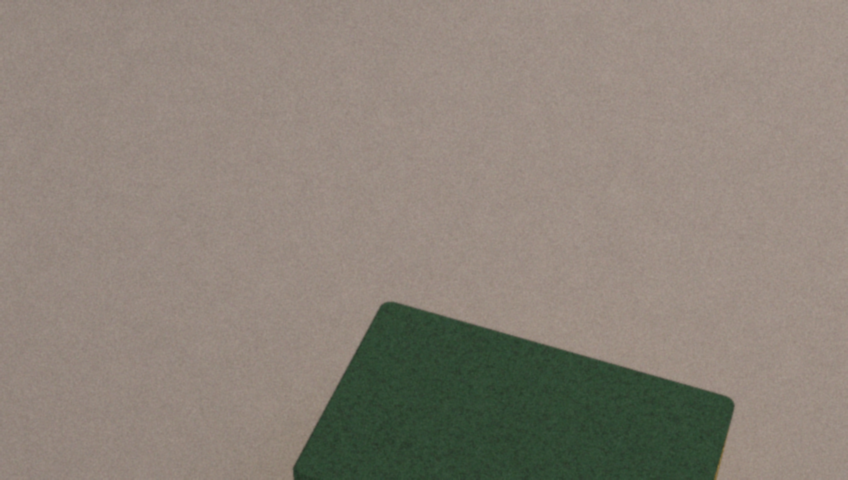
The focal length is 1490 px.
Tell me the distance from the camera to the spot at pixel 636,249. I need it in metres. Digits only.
0.457
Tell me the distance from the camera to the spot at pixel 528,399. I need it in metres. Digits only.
0.366
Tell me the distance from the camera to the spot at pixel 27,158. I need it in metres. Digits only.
0.483
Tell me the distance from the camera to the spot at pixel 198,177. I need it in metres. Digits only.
0.478
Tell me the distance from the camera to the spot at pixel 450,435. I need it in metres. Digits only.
0.358
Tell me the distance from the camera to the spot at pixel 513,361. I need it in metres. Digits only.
0.374
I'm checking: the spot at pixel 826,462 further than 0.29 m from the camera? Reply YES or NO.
YES
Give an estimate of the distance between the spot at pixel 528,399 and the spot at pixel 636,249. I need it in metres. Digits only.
0.106
